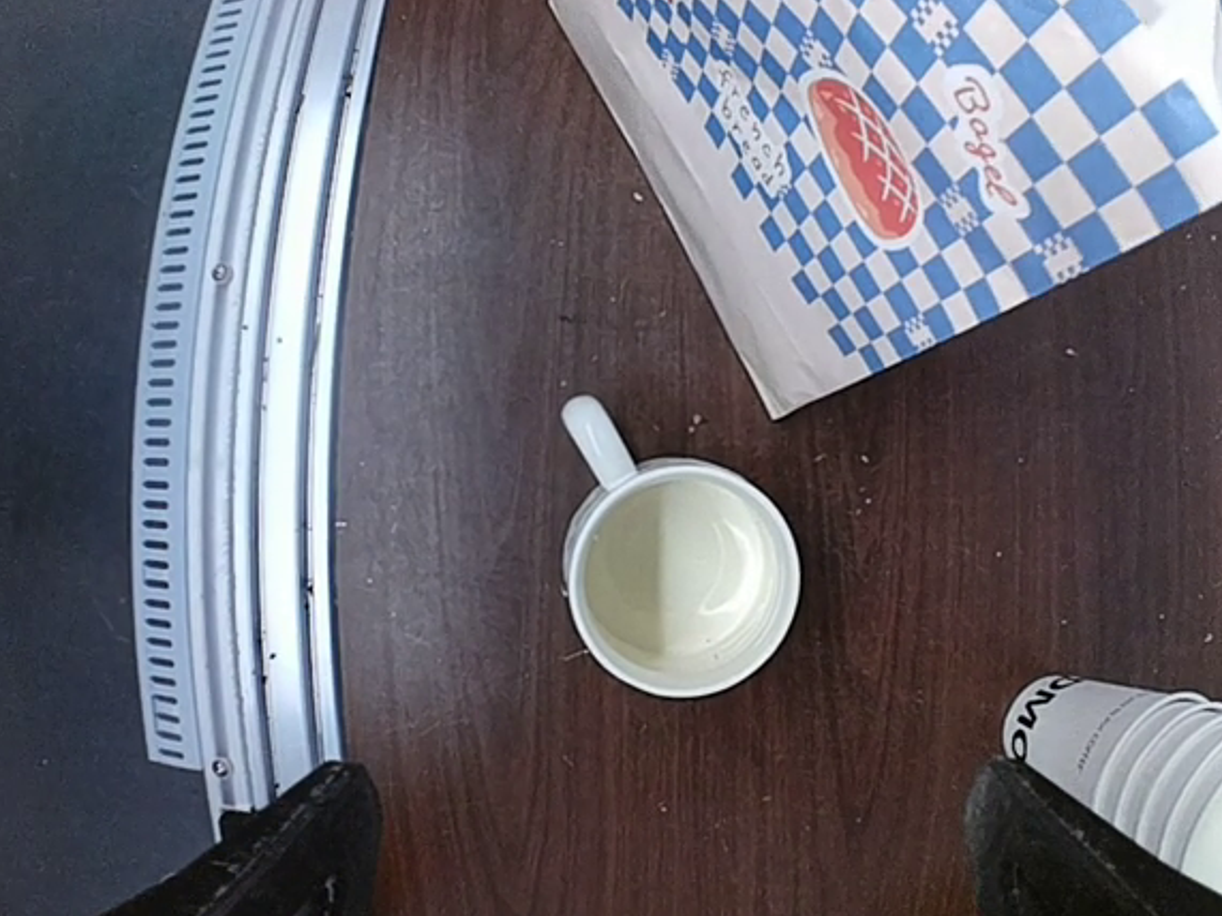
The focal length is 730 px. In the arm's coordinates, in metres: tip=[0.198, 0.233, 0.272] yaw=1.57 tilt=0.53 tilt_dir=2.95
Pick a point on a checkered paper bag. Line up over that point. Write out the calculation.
Checkered paper bag: at (929, 161)
Spot straight below the gripper: (614, 603)
Gap right in the picture ≈ 0.075 m
Gap up in the picture ≈ 0.129 m
Picture right, in the arm's axes = (cos(yaw), sin(yaw)) = (cos(1.57), sin(1.57)) = (0.001, 1.000)
Picture up, in the arm's axes = (-sin(yaw), cos(yaw)) = (-1.000, 0.001)
Move = gap right × picture right + gap up × picture up = 0.075 × (0.001, 1.000) + 0.129 × (-1.000, 0.001) = (-0.129, 0.075) m
Target = tip + move = (0.198, 0.233) + (-0.129, 0.075) = (0.069, 0.308) m
Distance to move = √((-0.129)² + 0.075²) = 0.149 m
Already lined up (within 0.02 m)? 0.149 ≥ 0.02, so no
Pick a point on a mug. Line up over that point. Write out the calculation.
Mug: at (683, 576)
Spot straight below the gripper: (614, 603)
Gap right in the picture ≈ 0.034 m
Gap up in the picture ≈ 0.012 m
Picture right, in the arm's axes = (cos(yaw), sin(yaw)) = (cos(1.57), sin(1.57)) = (0.001, 1.000)
Picture up, in the arm's axes = (-sin(yaw), cos(yaw)) = (-1.000, 0.001)
Move = gap right × picture right + gap up × picture up = 0.034 × (0.001, 1.000) + 0.012 × (-1.000, 0.001) = (-0.012, 0.034) m
Target = tip + move = (0.198, 0.233) + (-0.012, 0.034) = (0.186, 0.267) m
Distance to move = √((-0.012)² + 0.034²) = 0.036 m
Already lined up (within 0.02 m)? 0.036 ≥ 0.02, so no
